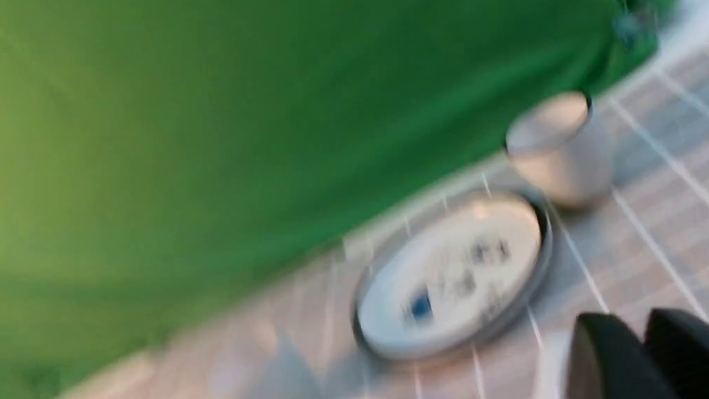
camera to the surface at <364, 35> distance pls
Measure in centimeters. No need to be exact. 62 cm.
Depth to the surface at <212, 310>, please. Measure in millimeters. 795 mm.
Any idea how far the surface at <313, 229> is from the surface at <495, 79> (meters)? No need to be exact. 0.26 m.
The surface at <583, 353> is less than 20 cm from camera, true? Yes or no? Yes.
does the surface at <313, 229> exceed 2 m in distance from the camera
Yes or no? No.
